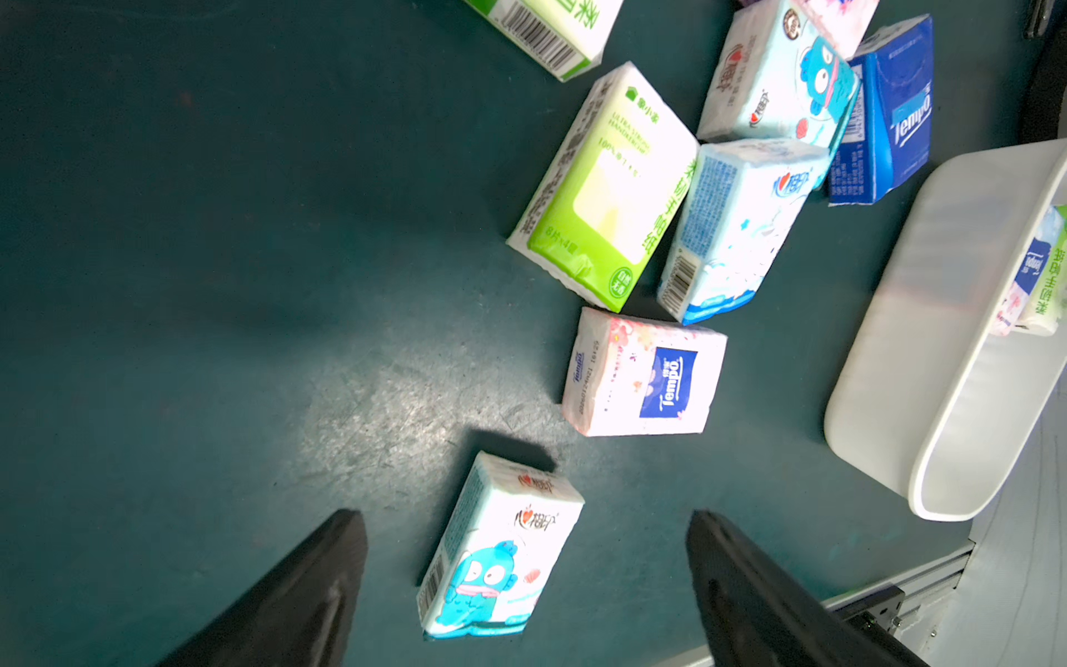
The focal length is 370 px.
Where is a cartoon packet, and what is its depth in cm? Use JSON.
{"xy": [517, 510], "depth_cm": 15.9}
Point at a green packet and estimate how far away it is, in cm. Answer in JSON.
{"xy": [598, 216], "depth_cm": 13.8}
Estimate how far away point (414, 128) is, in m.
0.132
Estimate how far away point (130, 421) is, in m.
0.121
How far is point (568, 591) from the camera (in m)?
0.221
